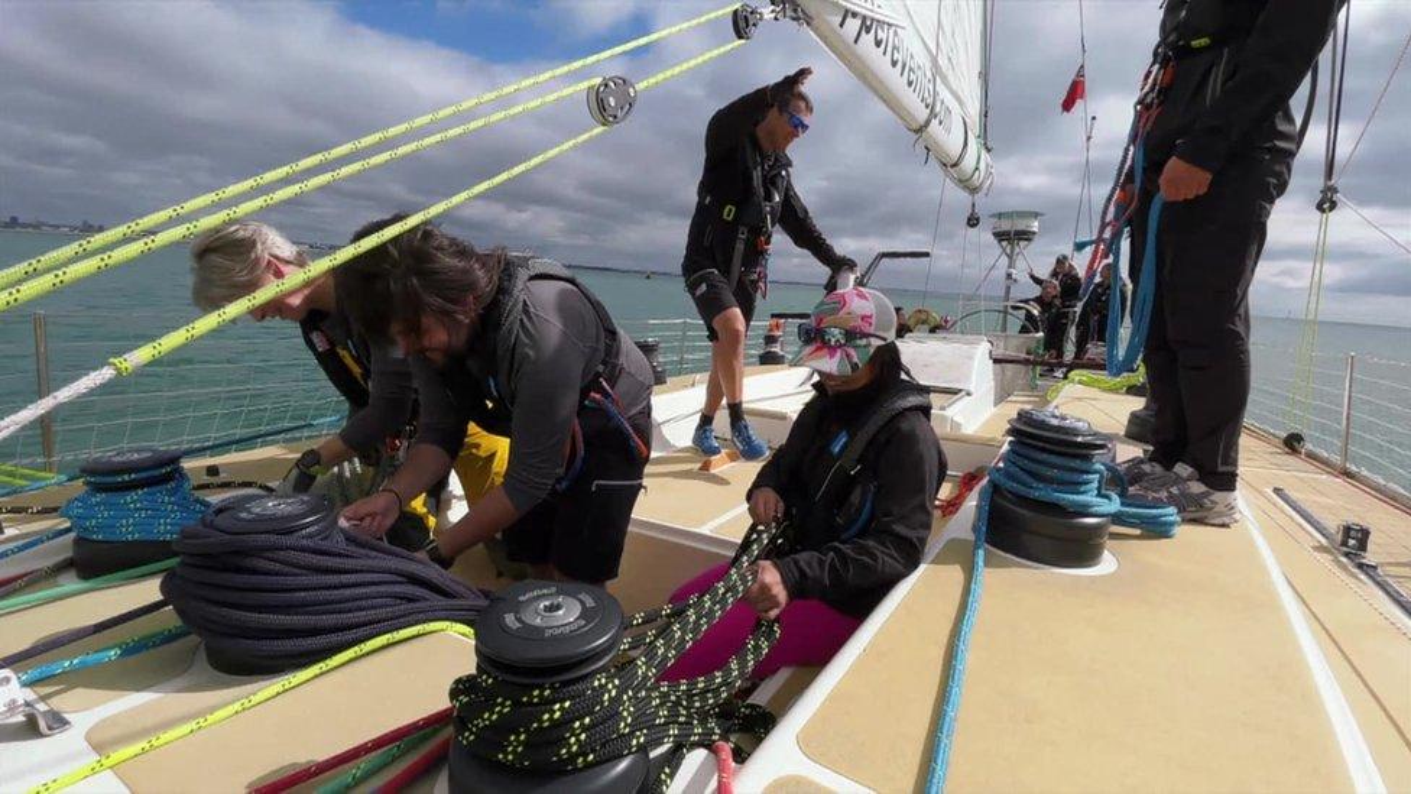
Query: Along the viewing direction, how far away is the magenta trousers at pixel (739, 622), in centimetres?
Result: That's 174.0cm.
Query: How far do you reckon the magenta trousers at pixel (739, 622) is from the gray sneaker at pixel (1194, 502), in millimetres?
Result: Roughly 1106mm in a straight line.
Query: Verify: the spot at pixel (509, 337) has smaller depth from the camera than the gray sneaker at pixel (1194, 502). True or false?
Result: True
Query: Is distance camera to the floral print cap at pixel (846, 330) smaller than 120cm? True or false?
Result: False
